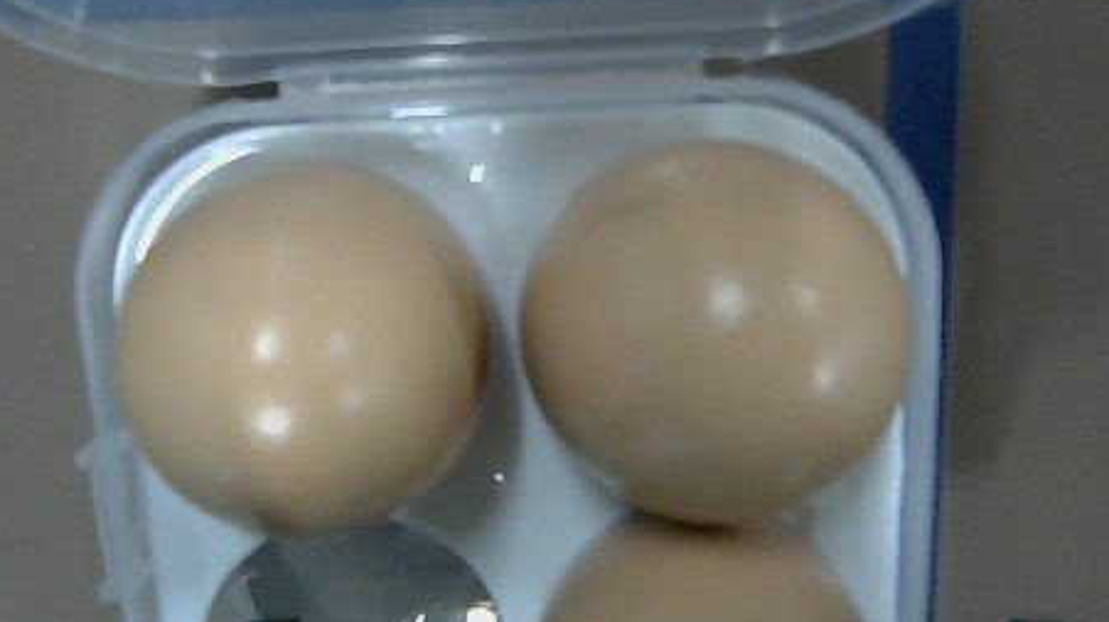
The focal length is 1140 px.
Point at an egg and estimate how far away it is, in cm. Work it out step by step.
Position in the image: (306, 318)
Endpoints: (119, 350), (488, 350)
Span in pixels = 488 - 119 = 369 px
Actual span ≈ 3.9 cm
Distance = focal length × actual span / span in pixels = 1140 × 3.9 / 369 = 12.0 cm
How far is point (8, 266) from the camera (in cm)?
17.2
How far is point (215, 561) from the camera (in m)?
0.15
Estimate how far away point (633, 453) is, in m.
0.12
